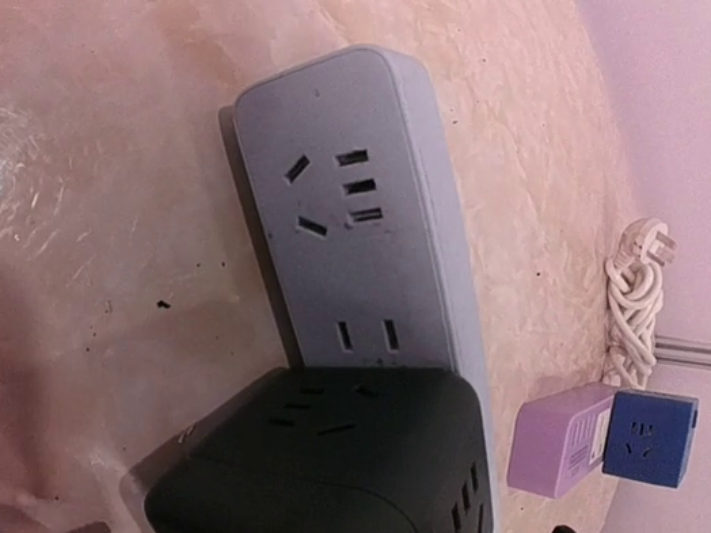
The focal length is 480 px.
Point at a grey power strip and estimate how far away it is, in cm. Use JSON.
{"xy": [342, 136], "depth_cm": 9.0}
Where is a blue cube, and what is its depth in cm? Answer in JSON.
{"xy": [651, 426], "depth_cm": 26.5}
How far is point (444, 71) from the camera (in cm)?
17.2
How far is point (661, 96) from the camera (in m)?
0.341
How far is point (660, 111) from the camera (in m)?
0.354
